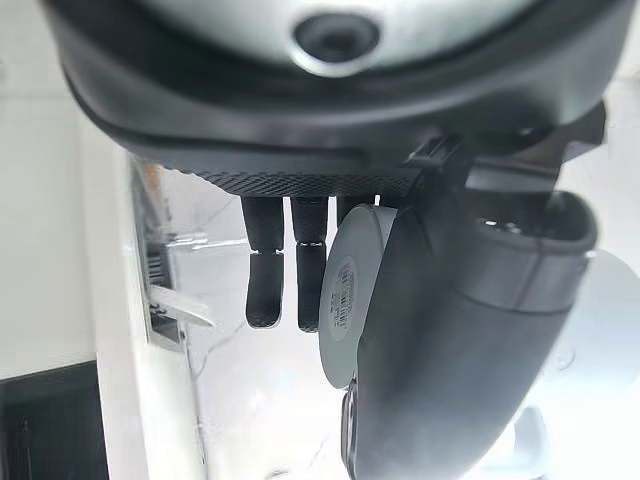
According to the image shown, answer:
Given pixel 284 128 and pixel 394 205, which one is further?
pixel 394 205

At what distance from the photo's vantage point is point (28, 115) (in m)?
0.43

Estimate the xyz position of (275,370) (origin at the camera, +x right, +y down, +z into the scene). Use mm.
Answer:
(-135, 270, 693)

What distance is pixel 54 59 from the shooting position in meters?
0.47

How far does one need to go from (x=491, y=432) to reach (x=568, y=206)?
0.160 feet

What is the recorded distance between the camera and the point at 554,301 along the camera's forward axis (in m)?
0.05

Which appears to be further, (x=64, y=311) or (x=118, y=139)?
(x=64, y=311)

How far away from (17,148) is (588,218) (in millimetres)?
628

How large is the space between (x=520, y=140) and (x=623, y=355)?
0.12 meters

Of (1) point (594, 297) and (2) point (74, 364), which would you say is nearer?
(1) point (594, 297)

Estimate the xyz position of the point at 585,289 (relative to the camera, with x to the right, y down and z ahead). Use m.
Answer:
(0.097, 0.014, 0.117)

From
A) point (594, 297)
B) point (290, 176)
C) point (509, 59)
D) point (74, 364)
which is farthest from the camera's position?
point (74, 364)

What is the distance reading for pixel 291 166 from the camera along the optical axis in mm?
65

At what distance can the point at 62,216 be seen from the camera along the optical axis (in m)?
0.41

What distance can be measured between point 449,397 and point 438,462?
20 mm

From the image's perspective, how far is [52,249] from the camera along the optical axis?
39.9 centimetres

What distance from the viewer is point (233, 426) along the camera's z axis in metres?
0.65

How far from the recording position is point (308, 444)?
2.235 ft

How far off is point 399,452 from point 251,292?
99 millimetres

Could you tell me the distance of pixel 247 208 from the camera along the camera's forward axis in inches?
5.62

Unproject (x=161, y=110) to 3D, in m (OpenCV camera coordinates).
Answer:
(-0.027, -0.022, 0.047)

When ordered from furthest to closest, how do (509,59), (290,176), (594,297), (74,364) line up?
1. (74,364)
2. (594,297)
3. (290,176)
4. (509,59)

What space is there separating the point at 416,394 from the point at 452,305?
2.5cm
